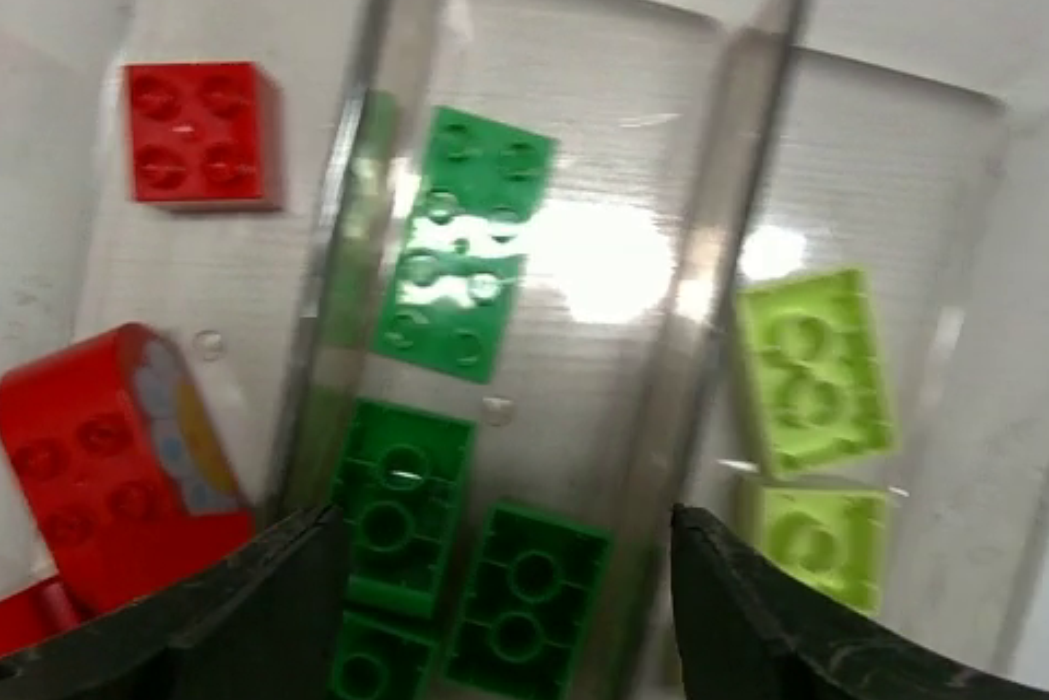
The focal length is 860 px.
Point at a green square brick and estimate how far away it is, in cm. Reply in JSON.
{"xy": [540, 563], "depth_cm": 21.3}
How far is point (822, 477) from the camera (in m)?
0.229
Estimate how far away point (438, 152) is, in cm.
21.0
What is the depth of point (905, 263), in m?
0.229
